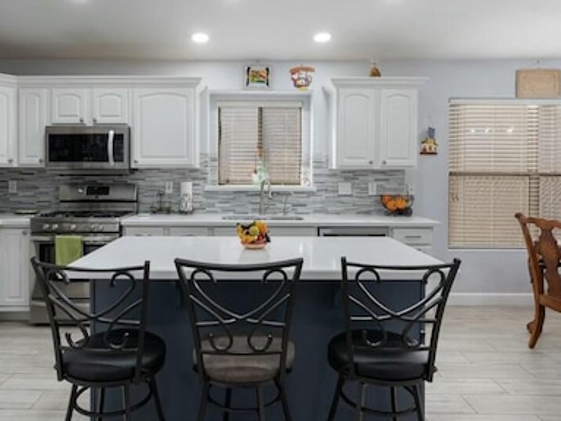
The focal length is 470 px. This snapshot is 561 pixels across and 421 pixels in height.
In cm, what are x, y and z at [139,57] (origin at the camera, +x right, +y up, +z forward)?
(-145, 156, 459)

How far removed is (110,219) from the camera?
4.00m

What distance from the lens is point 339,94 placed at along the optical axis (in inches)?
175

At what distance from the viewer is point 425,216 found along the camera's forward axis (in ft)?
16.3

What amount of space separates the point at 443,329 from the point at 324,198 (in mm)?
1620

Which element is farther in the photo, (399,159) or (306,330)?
(399,159)

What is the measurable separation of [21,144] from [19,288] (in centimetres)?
134

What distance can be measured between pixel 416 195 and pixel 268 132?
167 centimetres

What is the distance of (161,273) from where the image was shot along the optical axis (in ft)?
6.44

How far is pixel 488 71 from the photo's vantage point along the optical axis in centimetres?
489

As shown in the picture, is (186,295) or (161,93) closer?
(186,295)

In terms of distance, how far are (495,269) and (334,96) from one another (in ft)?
8.00

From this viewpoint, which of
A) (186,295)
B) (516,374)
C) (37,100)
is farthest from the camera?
(37,100)

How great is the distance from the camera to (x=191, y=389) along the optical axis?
89.4 inches

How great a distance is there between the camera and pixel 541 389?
10.1ft

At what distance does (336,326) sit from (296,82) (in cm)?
296

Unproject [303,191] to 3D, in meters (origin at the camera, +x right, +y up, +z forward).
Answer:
(0.23, 0.21, 4.86)

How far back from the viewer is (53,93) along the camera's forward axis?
13.8 feet

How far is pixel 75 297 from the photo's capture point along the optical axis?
3.97 m

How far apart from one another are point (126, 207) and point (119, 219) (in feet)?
2.07

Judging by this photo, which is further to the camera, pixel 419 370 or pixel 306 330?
pixel 306 330

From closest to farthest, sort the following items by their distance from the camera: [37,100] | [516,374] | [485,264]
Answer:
[516,374] < [37,100] < [485,264]

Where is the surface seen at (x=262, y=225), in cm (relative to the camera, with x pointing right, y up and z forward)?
(-10, -8, 258)
